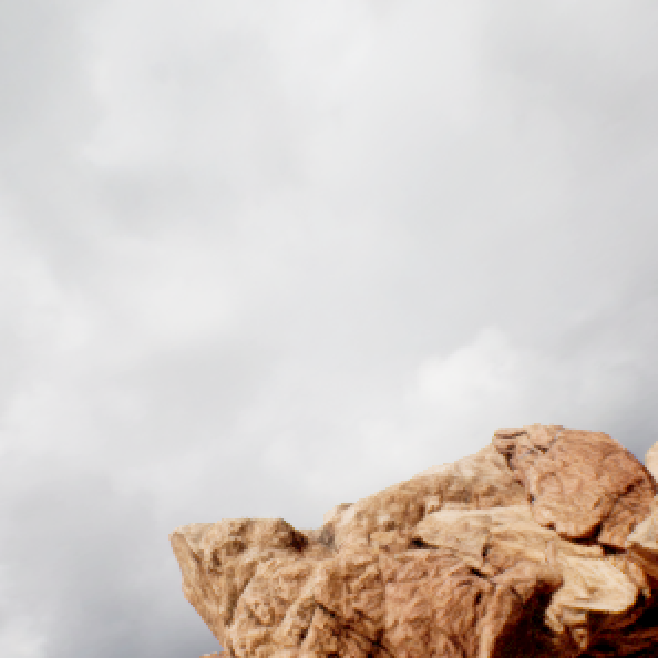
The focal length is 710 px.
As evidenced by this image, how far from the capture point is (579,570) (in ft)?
191

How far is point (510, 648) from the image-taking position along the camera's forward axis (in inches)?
2044

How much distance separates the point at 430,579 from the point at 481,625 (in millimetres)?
5130

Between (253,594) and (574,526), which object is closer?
(253,594)

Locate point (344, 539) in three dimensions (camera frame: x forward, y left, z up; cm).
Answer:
(6637, -148, -2073)

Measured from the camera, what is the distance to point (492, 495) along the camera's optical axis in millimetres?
70294

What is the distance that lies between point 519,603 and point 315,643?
16.0 metres

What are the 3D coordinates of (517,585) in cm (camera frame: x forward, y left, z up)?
(5408, -1473, -2050)

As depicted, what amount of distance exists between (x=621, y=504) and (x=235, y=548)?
34669mm

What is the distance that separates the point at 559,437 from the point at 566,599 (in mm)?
18042

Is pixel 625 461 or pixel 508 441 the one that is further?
pixel 508 441

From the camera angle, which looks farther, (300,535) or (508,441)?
(508,441)

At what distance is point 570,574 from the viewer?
57.9 meters

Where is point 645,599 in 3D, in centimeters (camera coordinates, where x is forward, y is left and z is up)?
(5679, -2589, -2252)

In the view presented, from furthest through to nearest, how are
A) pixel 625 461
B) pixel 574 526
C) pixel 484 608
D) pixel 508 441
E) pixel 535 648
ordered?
pixel 508 441 → pixel 625 461 → pixel 574 526 → pixel 535 648 → pixel 484 608

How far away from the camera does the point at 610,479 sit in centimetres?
6379

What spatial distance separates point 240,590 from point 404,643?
55.5 ft

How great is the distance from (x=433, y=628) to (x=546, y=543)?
50.2ft

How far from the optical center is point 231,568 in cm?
6154

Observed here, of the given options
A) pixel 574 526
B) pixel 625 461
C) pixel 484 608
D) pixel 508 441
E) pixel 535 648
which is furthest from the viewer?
pixel 508 441

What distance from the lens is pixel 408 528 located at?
66.5 m

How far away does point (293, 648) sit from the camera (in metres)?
51.4

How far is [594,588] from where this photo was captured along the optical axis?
187 ft
